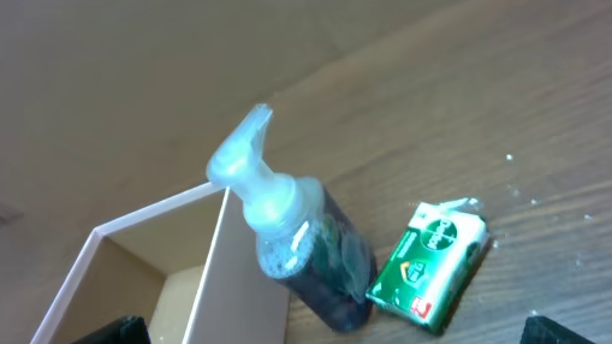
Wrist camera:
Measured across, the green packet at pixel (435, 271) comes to 2.2 inches.
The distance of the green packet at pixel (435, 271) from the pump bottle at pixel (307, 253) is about 3.6 inches.
